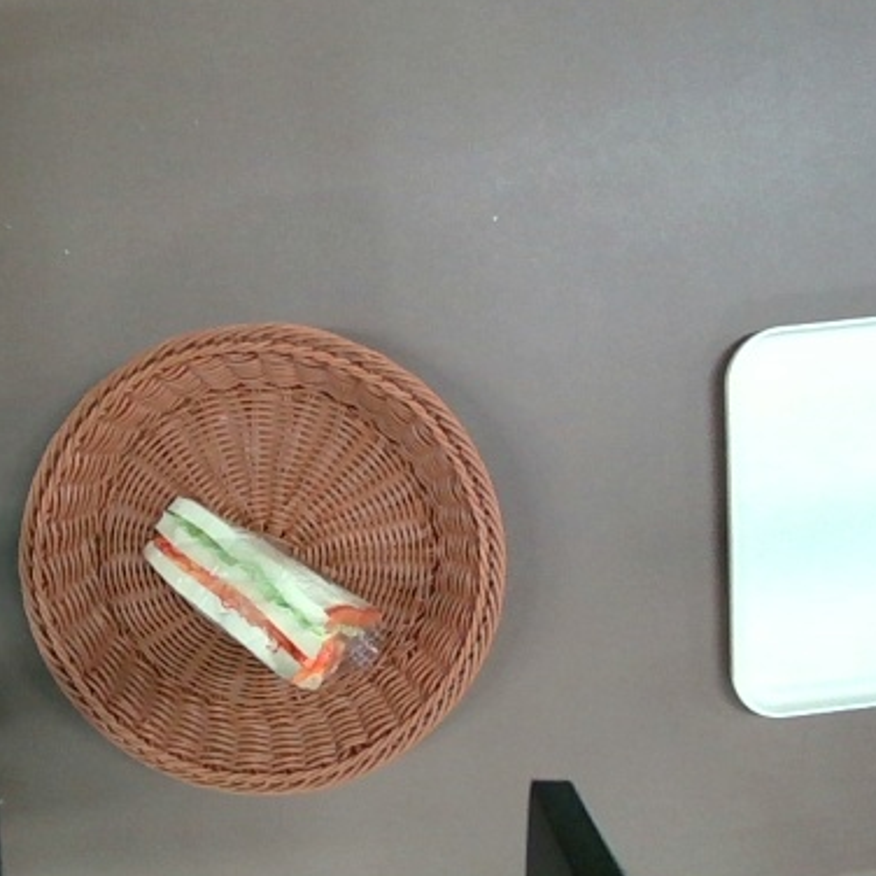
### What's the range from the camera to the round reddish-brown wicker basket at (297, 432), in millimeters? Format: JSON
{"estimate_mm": 568}

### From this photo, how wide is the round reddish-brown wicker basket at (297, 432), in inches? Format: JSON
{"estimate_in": 11.4}

